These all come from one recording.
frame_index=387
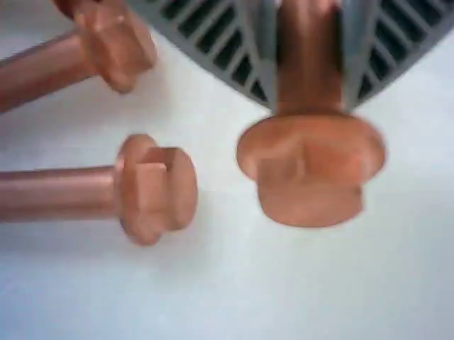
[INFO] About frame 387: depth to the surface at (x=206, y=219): 15.6 centimeters.
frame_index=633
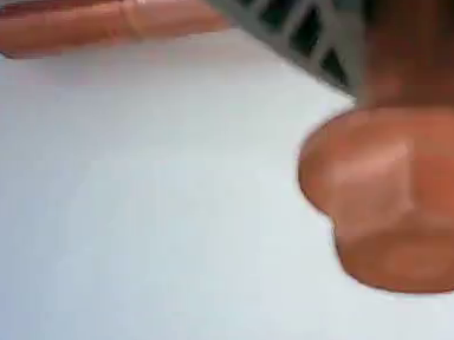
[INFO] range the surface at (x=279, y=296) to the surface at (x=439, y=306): 6.0 centimeters.
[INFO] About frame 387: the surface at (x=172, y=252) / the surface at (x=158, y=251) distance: 0.7 centimeters.
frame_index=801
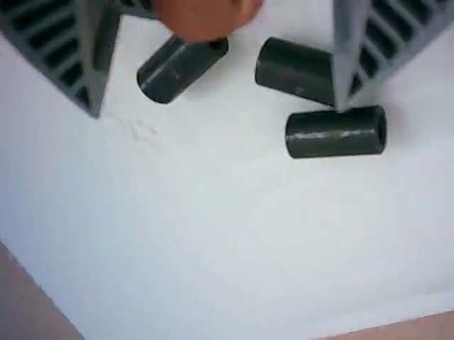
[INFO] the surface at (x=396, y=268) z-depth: 26.4 centimeters.
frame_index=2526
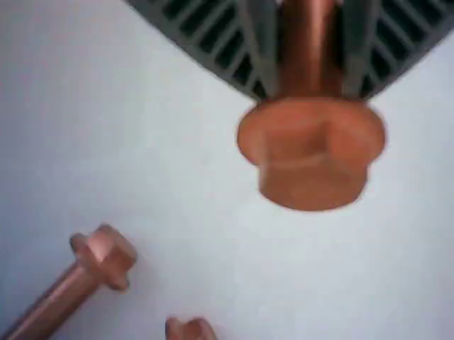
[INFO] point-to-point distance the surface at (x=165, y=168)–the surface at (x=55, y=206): 8.0 centimeters.
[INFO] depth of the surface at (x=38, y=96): 20.4 centimeters.
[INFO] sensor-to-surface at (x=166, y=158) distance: 21.2 centimeters.
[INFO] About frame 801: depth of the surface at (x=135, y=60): 27.1 centimeters.
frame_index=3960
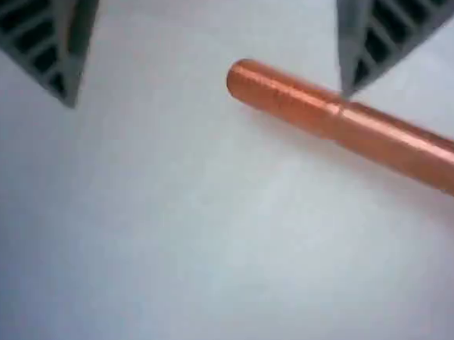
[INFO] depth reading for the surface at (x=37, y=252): 17.2 centimeters.
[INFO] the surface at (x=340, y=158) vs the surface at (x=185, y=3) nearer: The surface at (x=185, y=3).
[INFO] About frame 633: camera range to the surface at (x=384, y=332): 18.9 centimeters.
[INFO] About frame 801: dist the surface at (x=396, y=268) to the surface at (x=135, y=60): 27.6 centimeters.
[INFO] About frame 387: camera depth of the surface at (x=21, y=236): 15.8 centimeters.
